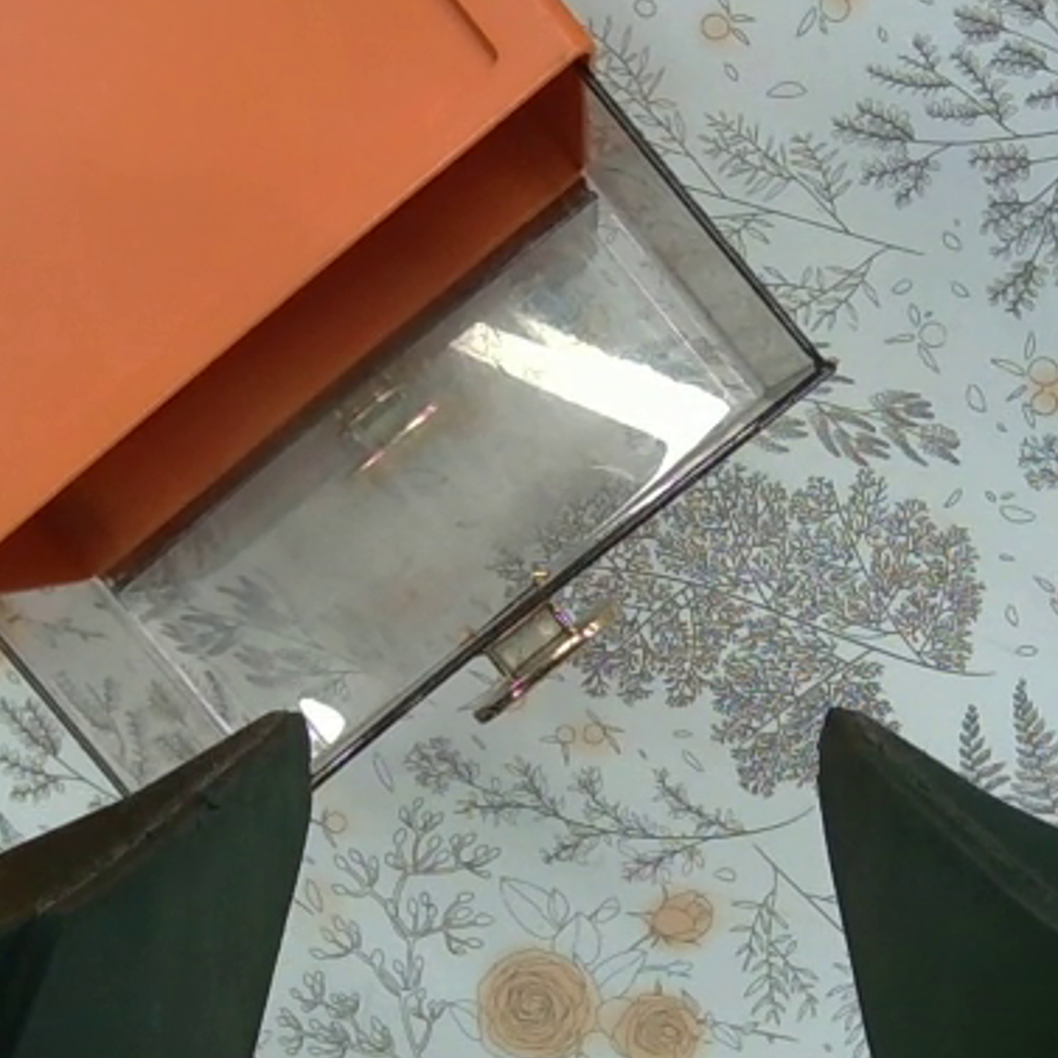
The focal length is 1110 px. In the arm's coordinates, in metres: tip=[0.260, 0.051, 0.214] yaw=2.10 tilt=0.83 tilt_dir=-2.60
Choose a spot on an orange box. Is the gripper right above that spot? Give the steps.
Orange box: at (57, 195)
Where the gripper would land: (582, 624)
Gap right in the image ~ -0.094 m
Gap up in the image ~ 0.090 m
Image right, in the arm's axes = (cos(yaw), sin(yaw)) = (cos(2.10), sin(2.10)) = (-0.505, 0.863)
Image up, in the arm's axes = (-sin(yaw), cos(yaw)) = (-0.863, -0.505)
Move = gap right * image right + gap up * image up = -0.094 * (-0.505, 0.863) + 0.090 * (-0.863, -0.505) = (-0.030, -0.127) m
Goal = tip + move = (0.260, 0.051) + (-0.030, -0.127) = (0.230, -0.076) m
Length of the move = sqrt((-0.030)**2 + (-0.127)**2) = 0.130 m
Lined up (within 0.02 m)? 0.130 >= 0.02, so no
